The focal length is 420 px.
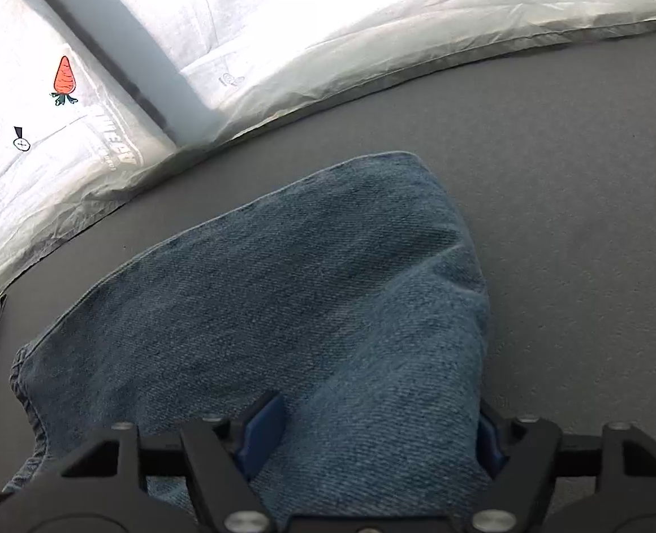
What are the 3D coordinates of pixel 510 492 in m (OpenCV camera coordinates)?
(0.029, 0.037, 0.058)

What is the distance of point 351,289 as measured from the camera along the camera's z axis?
15.9cm

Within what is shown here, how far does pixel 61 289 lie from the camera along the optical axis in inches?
18.09

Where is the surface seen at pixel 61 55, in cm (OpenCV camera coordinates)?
(-27.7, -21.6, 32.6)

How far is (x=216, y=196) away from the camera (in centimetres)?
36.1

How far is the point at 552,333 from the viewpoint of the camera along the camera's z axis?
0.163 metres

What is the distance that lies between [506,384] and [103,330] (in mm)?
202

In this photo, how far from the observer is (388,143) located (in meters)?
0.289

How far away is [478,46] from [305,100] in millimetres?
159

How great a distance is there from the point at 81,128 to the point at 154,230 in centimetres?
17.9

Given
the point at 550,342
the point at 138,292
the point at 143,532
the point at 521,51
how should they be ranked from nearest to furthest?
the point at 143,532 → the point at 550,342 → the point at 138,292 → the point at 521,51

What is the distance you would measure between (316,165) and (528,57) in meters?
0.190

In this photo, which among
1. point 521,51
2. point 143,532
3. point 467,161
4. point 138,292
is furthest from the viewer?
point 521,51

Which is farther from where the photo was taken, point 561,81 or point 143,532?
point 561,81

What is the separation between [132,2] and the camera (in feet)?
0.934

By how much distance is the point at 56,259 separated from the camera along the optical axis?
20.98 inches

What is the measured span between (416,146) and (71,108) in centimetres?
38.6

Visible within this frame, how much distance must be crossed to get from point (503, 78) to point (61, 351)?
13.81 inches

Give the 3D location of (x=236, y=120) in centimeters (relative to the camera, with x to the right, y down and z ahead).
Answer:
(-9.2, -14.2, 39.0)

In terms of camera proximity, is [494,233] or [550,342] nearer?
[550,342]

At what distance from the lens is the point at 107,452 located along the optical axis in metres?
0.079

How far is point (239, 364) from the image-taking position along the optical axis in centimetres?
16.4

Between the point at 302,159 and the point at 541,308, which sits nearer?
the point at 541,308
